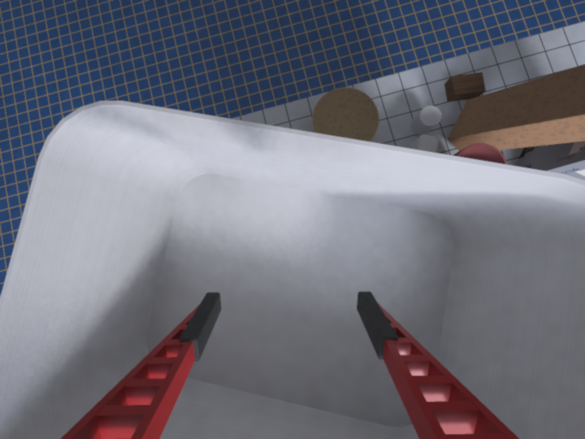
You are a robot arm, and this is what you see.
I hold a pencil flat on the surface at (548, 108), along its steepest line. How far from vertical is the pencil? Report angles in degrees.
27

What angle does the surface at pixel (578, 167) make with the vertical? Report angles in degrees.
0

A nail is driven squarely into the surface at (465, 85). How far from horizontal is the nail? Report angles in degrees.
90

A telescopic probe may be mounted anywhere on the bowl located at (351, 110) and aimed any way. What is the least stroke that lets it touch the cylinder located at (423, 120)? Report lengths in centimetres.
5

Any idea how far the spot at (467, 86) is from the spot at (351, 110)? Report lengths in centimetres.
15

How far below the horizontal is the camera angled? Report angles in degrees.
85

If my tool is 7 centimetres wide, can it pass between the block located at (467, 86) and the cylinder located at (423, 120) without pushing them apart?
no

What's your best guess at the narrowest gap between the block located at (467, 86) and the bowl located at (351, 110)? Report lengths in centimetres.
10

